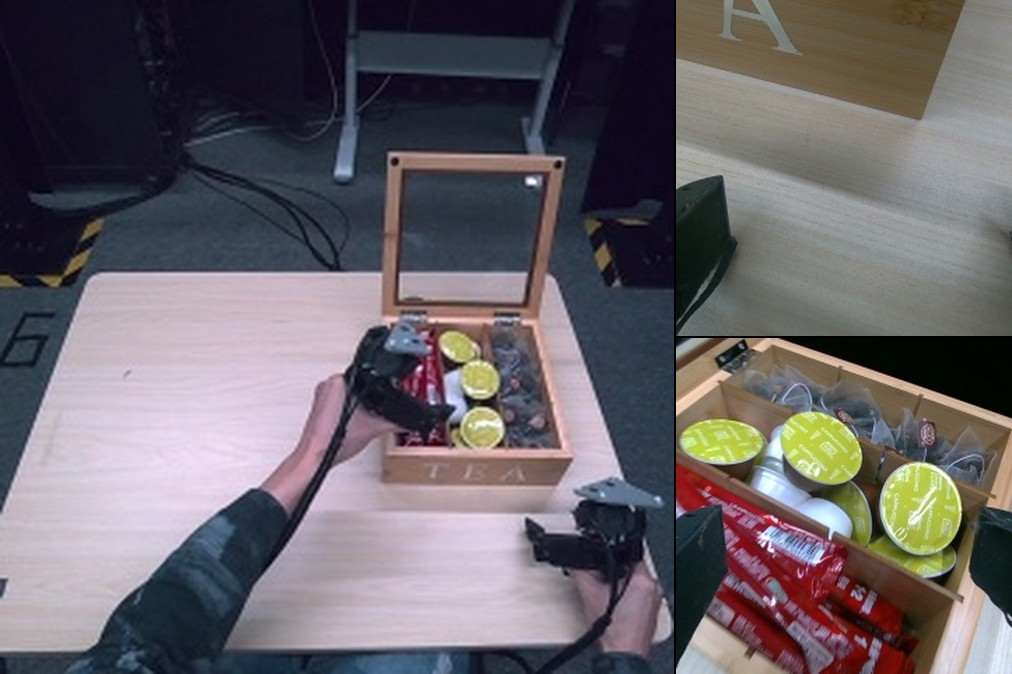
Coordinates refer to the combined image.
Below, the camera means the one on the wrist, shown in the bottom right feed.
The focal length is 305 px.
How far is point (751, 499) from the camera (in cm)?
18.2
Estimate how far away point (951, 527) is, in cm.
17.9
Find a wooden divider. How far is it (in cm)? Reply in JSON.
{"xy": [875, 562], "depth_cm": 15.9}
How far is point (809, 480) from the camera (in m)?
0.178
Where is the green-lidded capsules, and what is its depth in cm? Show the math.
Location: (921, 508)
Edge pixels: (921, 461), (921, 555)
Size in pixels = 555 - 461 = 94 px
True size ≈ 5.4 cm
Depth = focal length × true size / size in pixels = 305 × 5.4 / 94 = 17.5 cm
